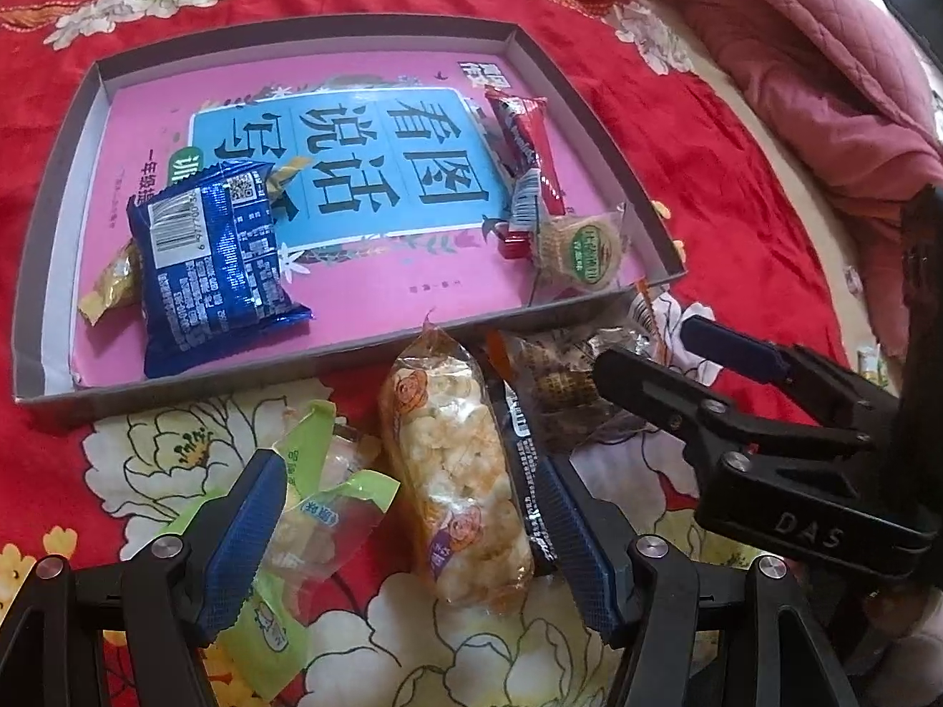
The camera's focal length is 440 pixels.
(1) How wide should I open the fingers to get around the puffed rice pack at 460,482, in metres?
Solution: Roughly 0.033 m.
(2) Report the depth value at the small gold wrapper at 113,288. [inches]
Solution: Its depth is about 5.6 in.
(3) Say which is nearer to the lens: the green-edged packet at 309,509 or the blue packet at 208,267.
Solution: The green-edged packet is closer.
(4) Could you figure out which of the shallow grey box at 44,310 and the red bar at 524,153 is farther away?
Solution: the red bar
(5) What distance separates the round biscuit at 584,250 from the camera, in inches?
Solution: Around 7.1 in.
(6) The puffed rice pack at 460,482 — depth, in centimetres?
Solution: Close to 12.9 cm.
